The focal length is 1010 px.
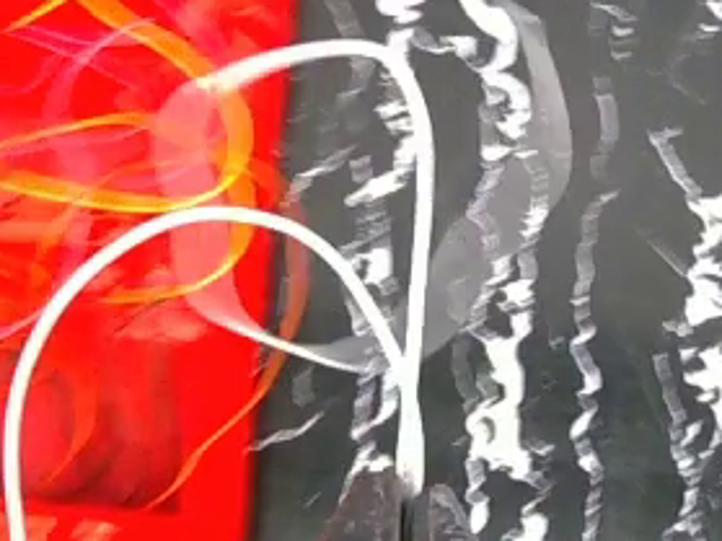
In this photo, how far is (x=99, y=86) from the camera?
0.42m

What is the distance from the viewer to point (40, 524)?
35.3cm

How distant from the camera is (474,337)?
0.46 m

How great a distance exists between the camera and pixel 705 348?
455mm

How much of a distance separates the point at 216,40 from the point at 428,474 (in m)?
0.21

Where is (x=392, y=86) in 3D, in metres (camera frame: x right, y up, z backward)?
(0.016, 0.087, -0.497)

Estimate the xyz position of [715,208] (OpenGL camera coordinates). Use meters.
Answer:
(0.170, 0.029, -0.477)

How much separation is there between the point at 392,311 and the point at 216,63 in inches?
5.14

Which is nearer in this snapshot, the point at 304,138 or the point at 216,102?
the point at 216,102

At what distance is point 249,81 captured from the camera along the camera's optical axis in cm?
44.7

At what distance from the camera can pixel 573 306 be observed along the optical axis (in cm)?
46.2

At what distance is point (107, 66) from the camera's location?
1.404 feet

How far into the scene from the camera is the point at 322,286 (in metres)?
0.47

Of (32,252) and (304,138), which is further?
(304,138)

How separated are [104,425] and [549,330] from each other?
19.9 centimetres

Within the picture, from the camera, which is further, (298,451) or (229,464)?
(298,451)

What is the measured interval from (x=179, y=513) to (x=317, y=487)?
7.1cm
